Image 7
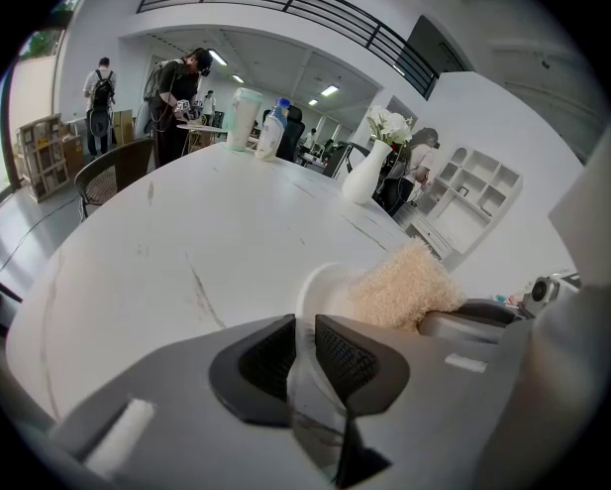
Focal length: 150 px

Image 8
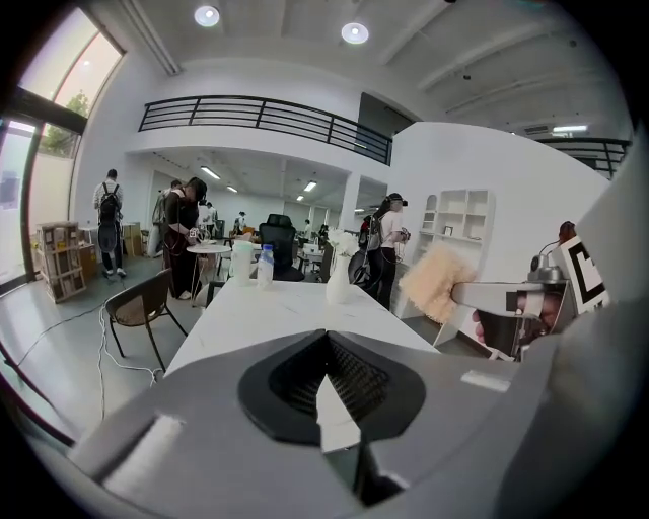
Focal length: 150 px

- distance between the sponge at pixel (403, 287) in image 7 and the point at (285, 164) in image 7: 54cm.
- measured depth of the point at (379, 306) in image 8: 67cm.
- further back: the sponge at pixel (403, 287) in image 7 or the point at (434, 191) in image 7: The point at (434, 191) in image 7.
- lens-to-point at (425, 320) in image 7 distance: 9cm.
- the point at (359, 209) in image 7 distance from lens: 43cm.
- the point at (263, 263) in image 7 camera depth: 15cm.
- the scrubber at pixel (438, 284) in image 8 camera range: 15cm.
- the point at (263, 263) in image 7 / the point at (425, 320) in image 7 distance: 15cm.
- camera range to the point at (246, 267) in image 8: 64cm.
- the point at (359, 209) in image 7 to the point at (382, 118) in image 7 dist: 27cm.
